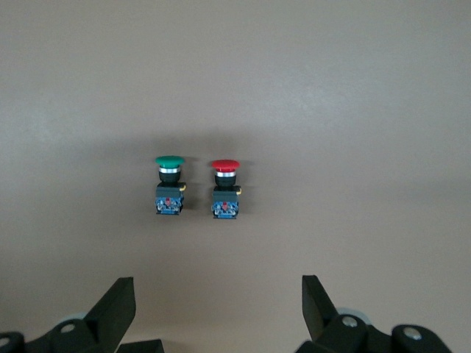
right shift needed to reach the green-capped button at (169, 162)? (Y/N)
N
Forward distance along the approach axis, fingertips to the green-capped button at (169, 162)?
221 mm
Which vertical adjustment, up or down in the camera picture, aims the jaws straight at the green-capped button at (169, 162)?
up
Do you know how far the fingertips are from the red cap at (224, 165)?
226 mm
